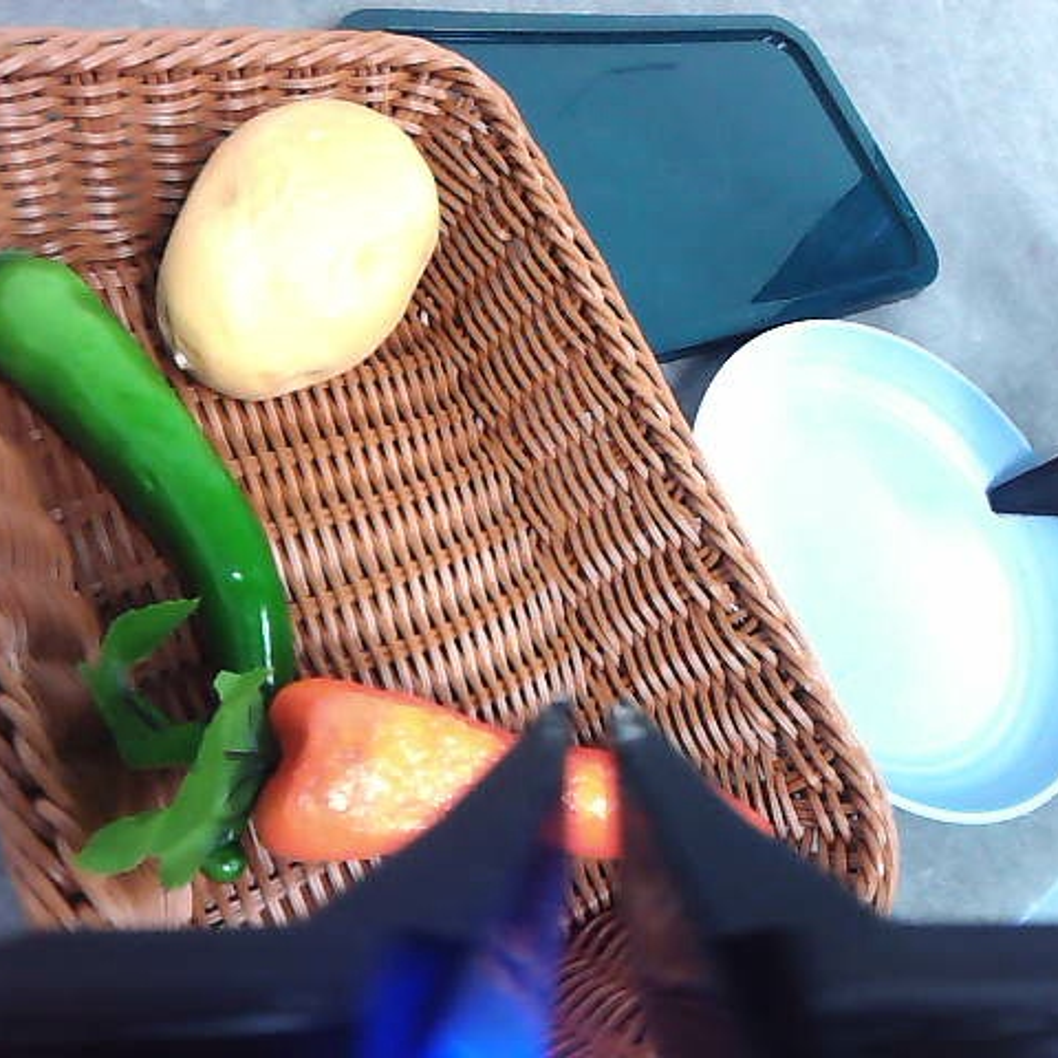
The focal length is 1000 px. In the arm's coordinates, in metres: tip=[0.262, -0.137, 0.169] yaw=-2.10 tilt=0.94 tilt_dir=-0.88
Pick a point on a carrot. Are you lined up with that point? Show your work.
Carrot: at (389, 772)
Going straight down, the gripper lands at: (339, 902)
Gap right in the picture: about -0.004 m
Gap up in the picture: about 0.017 m
Picture right, in the arm's axes = (cos(yaw), sin(yaw)) = (cos(-2.10), sin(-2.10)) = (-0.505, -0.863)
Picture up, in the arm's axes = (-sin(yaw), cos(yaw)) = (0.863, -0.505)
Move = gap right * picture right + gap up * picture up = -0.004 * (-0.505, -0.863) + 0.017 * (0.863, -0.505) = (0.017, -0.005) m
Goal = tip + move = (0.262, -0.137) + (0.017, -0.005) = (0.279, -0.142) m
Distance to move = sqrt(0.017^2 + (-0.005)^2) = 0.018 m
Lined up (within 0.02 m)? 0.018 < 0.02, so yes
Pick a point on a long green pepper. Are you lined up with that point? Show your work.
Long green pepper: at (124, 406)
Going straight down, the gripper lands at: (339, 902)
Gap right in the picture: about -0.074 m
Gap up in the picture: about 0.104 m
Picture right, in the arm's axes = (cos(yaw), sin(yaw)) = (cos(-2.10), sin(-2.10)) = (-0.505, -0.863)
Picture up, in the arm's axes = (-sin(yaw), cos(yaw)) = (0.863, -0.505)
Move = gap right * picture right + gap up * picture up = -0.074 * (-0.505, -0.863) + 0.104 * (0.863, -0.505) = (0.127, 0.011) m
Goal = tip + move = (0.262, -0.137) + (0.127, 0.011) = (0.389, -0.126) m
Distance to move = sqrt(0.127^2 + 0.011^2) = 0.127 m
Lined up (within 0.02 m)? 0.127 >= 0.02, so no
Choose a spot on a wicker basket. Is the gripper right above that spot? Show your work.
Wicker basket: at (534, 508)
Going straight down, the gripper lands at: (339, 902)
Gap right in the picture: about 0.045 m
Gap up in the picture: about 0.119 m
Picture right, in the arm's axes = (cos(yaw), sin(yaw)) = (cos(-2.10), sin(-2.10)) = (-0.505, -0.863)
Picture up, in the arm's axes = (-sin(yaw), cos(yaw)) = (0.863, -0.505)
Move = gap right * picture right + gap up * picture up = 0.045 * (-0.505, -0.863) + 0.119 * (0.863, -0.505) = (0.080, -0.099) m
Goal = tip + move = (0.262, -0.137) + (0.080, -0.099) = (0.342, -0.236) m
Distance to move = sqrt(0.080^2 + (-0.099)^2) = 0.127 m
Lined up (within 0.02 m)? 0.127 >= 0.02, so no
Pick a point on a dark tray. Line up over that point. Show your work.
Dark tray: at (719, 166)
Going straight down, the gripper lands at: (339, 902)
Gap right in the picture: about 0.132 m
Gap up in the picture: about 0.321 m
Picture right, in the arm's axes = (cos(yaw), sin(yaw)) = (cos(-2.10), sin(-2.10)) = (-0.505, -0.863)
Picture up, in the arm's axes = (-sin(yaw), cos(yaw)) = (0.863, -0.505)
Move = gap right * picture right + gap up * picture up = 0.132 * (-0.505, -0.863) + 0.321 * (0.863, -0.505) = (0.210, -0.276) m
Goal = tip + move = (0.262, -0.137) + (0.210, -0.276) = (0.472, -0.413) m
Distance to move = sqrt(0.210^2 + (-0.276)^2) = 0.347 m
Already lined up (within 0.02 m)? 0.347 >= 0.02, so no
